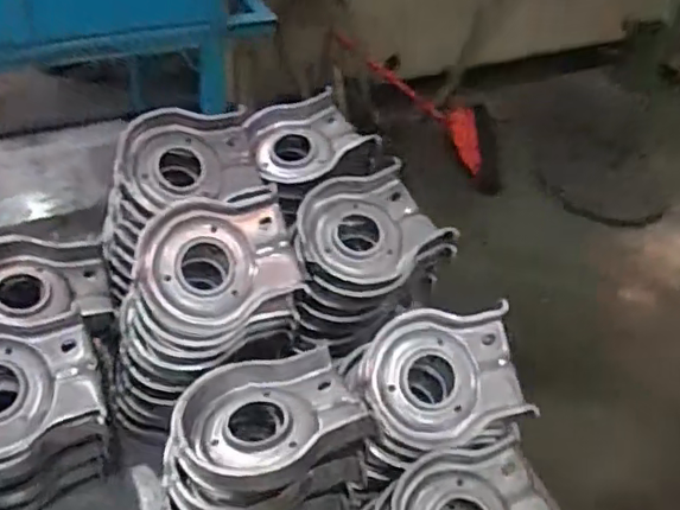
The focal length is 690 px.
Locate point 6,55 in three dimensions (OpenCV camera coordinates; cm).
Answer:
(-57.3, -34.1, 119.7)

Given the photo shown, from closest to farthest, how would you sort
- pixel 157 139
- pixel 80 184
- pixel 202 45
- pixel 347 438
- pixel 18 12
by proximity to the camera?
pixel 347 438
pixel 157 139
pixel 18 12
pixel 202 45
pixel 80 184

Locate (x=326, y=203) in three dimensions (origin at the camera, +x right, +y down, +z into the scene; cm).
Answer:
(-1.2, -4.5, 62.0)

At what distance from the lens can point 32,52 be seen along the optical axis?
3.935 ft

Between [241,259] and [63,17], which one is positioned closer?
[241,259]

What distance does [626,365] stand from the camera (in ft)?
5.339

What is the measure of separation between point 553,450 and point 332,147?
109.8 cm

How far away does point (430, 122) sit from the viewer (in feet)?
7.847

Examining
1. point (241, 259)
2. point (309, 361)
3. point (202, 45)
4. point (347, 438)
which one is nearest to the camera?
point (347, 438)

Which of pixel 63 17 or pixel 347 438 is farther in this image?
pixel 63 17

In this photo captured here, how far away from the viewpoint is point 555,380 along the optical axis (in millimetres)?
1623

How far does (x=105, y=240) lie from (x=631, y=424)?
1.320m

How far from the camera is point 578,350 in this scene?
1.646 m

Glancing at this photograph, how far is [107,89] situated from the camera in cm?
201.4

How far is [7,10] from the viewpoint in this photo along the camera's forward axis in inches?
45.85

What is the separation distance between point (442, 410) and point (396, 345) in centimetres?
6.1

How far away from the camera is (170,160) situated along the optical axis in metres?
0.636

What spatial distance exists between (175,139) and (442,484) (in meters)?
0.375

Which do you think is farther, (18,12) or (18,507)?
(18,12)

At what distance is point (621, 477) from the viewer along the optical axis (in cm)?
149.1

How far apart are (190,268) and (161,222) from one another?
4.5 centimetres

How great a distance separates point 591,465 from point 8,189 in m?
1.566

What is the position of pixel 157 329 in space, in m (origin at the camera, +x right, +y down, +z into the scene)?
(-0.145, 0.059, 0.538)
